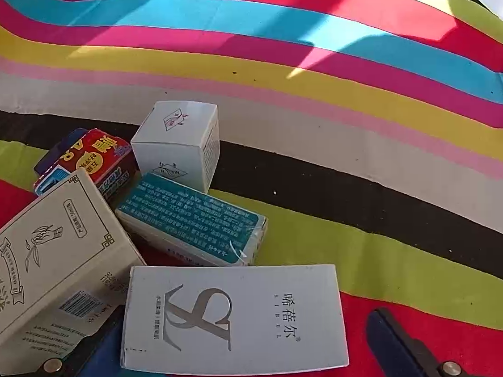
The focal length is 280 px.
<question>Going by the picture, should the cream box at <41, 258> be shifted right or left to make it less off-centre?</question>
<answer>Right</answer>
<question>In a horizontally flipped, selfie-style version of this photo, is the red pack on the left or right?</question>
<answer>Right</answer>
